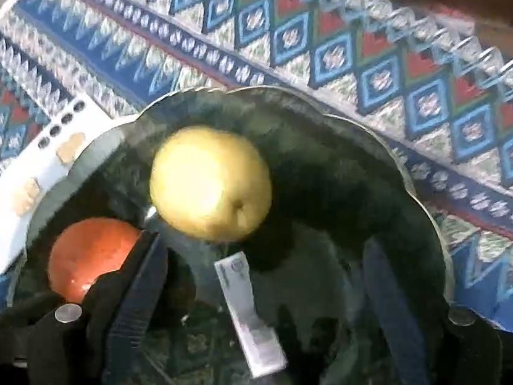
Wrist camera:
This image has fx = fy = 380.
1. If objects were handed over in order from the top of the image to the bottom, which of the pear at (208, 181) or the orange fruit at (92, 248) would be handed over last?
the orange fruit
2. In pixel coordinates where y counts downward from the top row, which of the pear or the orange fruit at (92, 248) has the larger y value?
the orange fruit
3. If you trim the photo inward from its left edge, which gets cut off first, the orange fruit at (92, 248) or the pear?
the orange fruit
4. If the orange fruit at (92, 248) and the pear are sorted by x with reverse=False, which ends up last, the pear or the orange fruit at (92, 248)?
the pear
